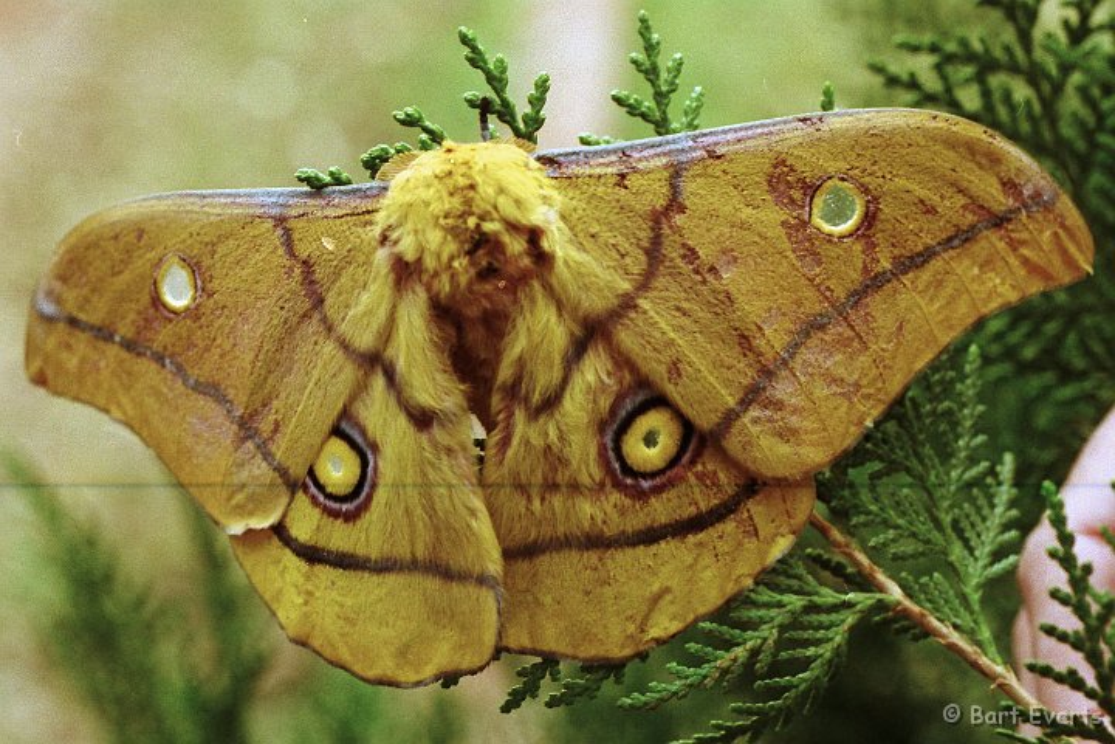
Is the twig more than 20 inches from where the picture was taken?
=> no
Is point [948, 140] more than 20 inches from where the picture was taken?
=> no
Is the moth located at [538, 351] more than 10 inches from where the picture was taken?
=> no
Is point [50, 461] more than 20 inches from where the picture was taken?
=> no
